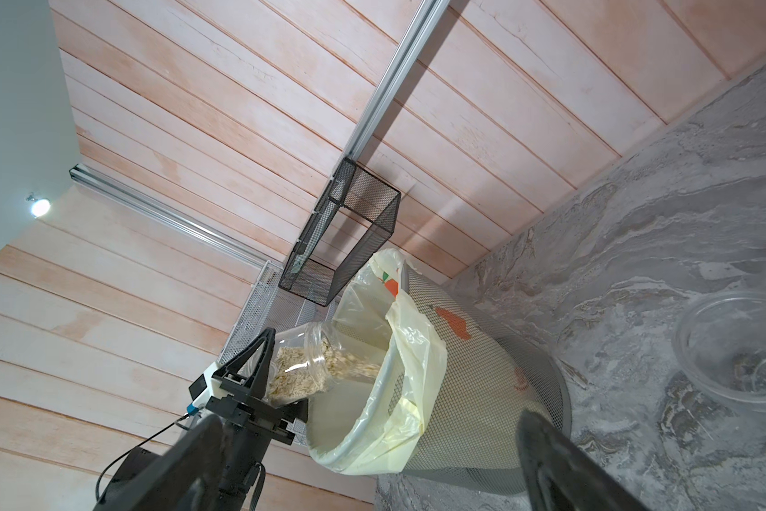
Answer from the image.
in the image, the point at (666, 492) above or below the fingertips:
below
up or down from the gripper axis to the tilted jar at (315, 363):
down
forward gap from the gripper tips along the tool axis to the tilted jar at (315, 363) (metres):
0.203
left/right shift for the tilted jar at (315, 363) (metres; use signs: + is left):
+0.072
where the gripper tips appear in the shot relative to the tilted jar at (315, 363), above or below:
below
